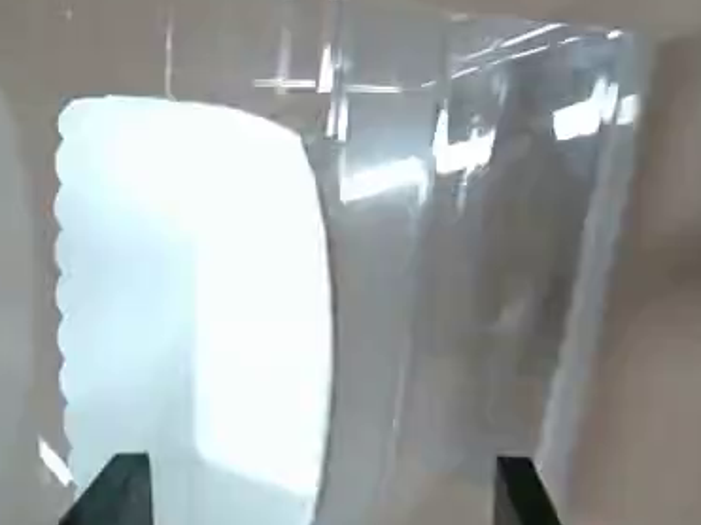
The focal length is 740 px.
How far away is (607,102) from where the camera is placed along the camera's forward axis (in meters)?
0.320

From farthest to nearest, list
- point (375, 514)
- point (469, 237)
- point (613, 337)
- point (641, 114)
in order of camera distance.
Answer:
point (375, 514)
point (469, 237)
point (613, 337)
point (641, 114)

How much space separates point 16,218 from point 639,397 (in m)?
0.467

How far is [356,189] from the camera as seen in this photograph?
38.9cm

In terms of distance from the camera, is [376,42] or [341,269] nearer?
[376,42]

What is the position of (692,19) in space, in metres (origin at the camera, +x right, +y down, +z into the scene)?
(0.142, -0.101, 0.298)

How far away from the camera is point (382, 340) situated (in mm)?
399

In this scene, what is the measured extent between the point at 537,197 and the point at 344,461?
192 millimetres

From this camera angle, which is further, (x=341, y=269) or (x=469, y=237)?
(x=341, y=269)

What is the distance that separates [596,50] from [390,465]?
0.244 meters

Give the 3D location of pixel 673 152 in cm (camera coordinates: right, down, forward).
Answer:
(13.9, -4.8, 31.1)

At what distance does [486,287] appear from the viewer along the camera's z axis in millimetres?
365

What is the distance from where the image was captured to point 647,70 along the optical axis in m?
0.310

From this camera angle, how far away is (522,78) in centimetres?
33.5

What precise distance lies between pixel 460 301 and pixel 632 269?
86mm

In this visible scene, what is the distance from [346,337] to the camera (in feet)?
1.342

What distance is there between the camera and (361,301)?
40.1cm
